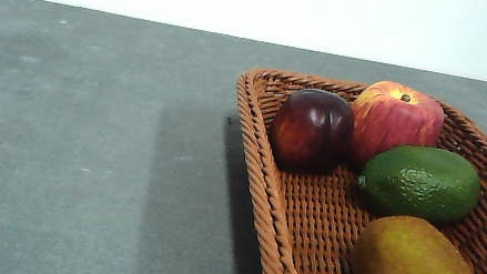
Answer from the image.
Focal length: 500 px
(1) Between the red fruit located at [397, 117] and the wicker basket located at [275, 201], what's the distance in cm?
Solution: 16.6 centimeters
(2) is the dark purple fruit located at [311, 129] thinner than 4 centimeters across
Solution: nope
